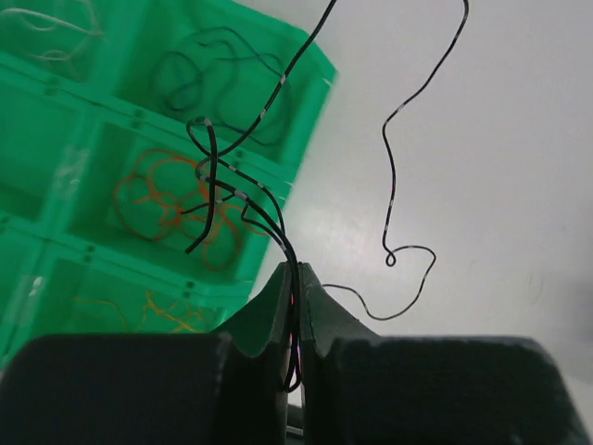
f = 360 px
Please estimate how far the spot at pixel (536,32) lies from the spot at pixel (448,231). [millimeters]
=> 240 mm
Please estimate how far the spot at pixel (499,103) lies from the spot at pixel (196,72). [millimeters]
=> 331 mm
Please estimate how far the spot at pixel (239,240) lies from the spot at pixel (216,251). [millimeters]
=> 27 mm
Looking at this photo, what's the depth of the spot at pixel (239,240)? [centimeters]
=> 38.3 cm
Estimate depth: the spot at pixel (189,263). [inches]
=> 14.1 in
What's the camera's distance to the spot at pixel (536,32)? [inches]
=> 15.7 in
